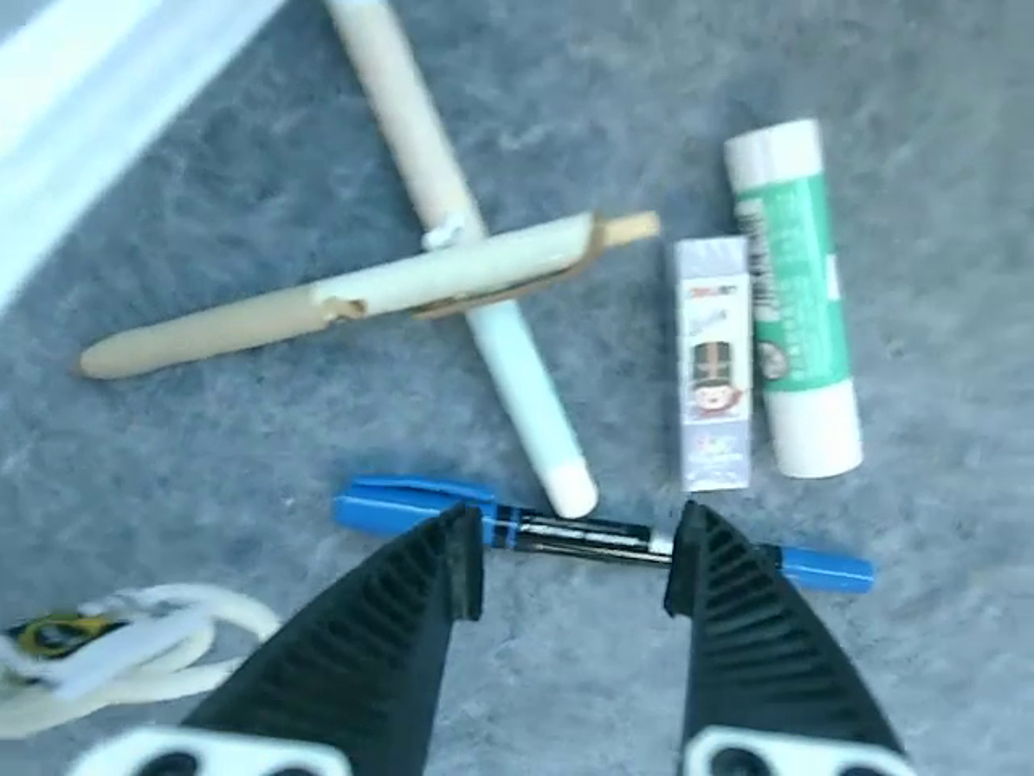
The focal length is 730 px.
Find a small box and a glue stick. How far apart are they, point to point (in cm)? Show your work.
Small box: at (713, 278), depth ≈ 16.6 cm
Glue stick: at (777, 173), depth ≈ 16.1 cm
Gap in the image plane ≈ 2.6 cm
Depth gap = 16.6 - 16.1 = 0.5 cm
Total distance = √(gap in the image plane² + depth gap²) = √(2.6² + 0.5²) = 2.6 cm
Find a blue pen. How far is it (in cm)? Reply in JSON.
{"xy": [375, 505], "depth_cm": 18.0}
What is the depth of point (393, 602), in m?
0.103
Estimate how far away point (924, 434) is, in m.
0.190
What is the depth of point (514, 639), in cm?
19.9
